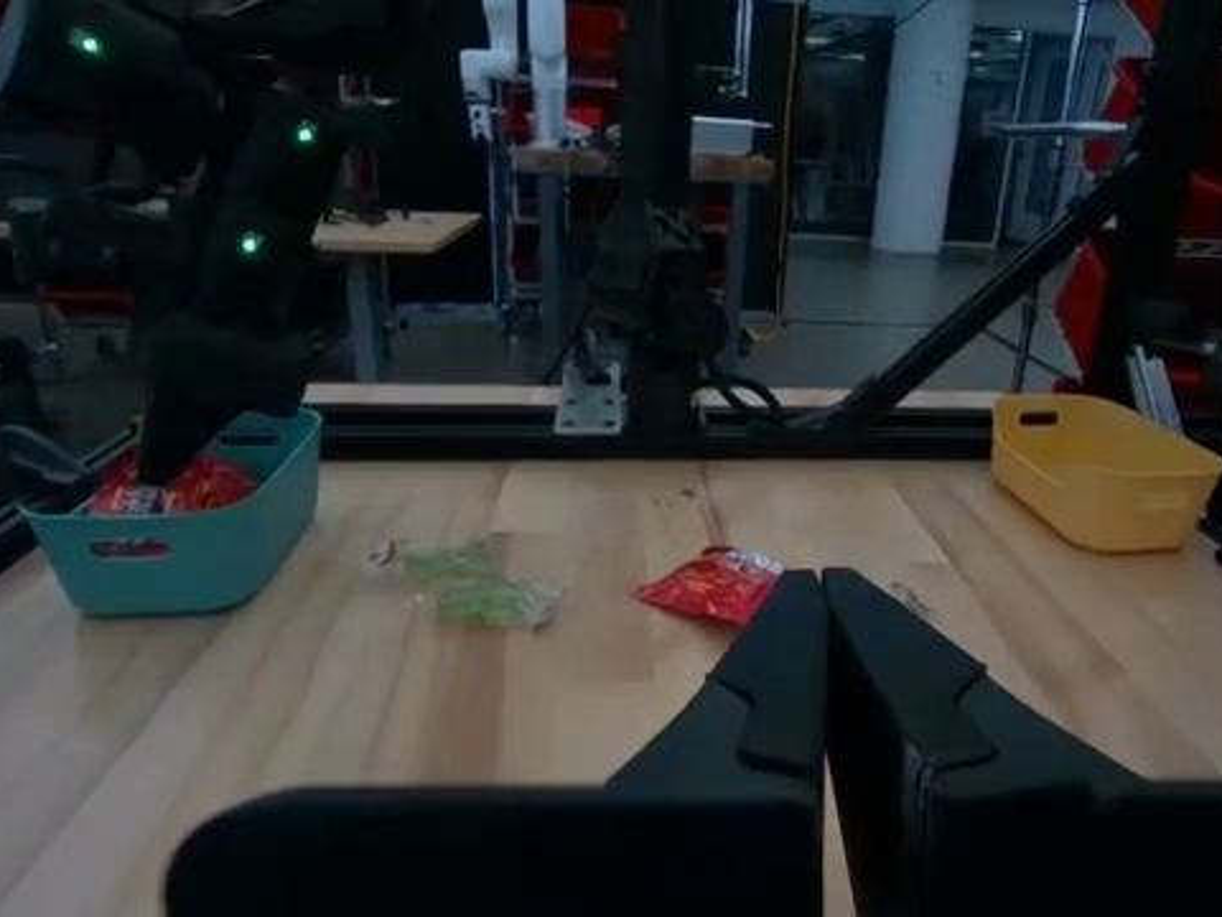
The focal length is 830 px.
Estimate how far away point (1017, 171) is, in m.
5.28
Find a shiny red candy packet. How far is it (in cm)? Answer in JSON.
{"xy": [212, 482], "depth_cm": 42.7}
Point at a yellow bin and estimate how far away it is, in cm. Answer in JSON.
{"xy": [1113, 500], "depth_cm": 50.1}
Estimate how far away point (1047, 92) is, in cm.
498.3
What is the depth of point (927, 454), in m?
0.66
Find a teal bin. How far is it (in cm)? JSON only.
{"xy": [141, 564], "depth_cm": 38.1}
